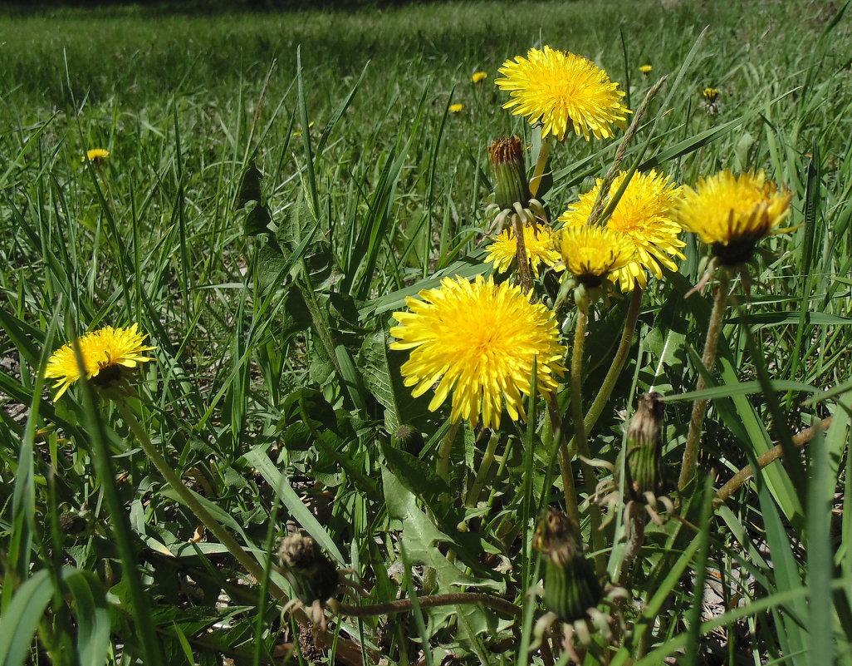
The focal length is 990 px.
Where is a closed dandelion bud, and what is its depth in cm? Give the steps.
Position in the image: (565, 569)
Edges: (550, 509), (580, 619)
Span in the image = sqrt((580 - 550)**2 + (619 - 509)**2) = 114 px
True span ~ 2.3 cm
Distance from the camera = focal length * true span / span in the image = 990 * 2.3 / 114 = 20.0 cm
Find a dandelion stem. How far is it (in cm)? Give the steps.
Position in the image: (581, 432)
Edges: (579, 307), (599, 573)
Span in the image = sqrt((599 - 579)**2 + (573 - 307)**2) = 267 px
True span ~ 6.9 cm
Distance from the camera = focal length * true span / span in the image = 990 * 6.9 / 267 = 25.6 cm
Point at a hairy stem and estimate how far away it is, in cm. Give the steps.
Position in the image: (701, 383)
Edges: (683, 489), (725, 270)
Span in the image = sqrt((725 - 683)**2 + (489 - 270)**2) = 223 px
True span ~ 5.3 cm
Distance from the camera = focal length * true span / span in the image = 990 * 5.3 / 223 = 23.5 cm
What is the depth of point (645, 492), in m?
0.23
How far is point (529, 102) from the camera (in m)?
0.31
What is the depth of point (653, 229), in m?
0.28
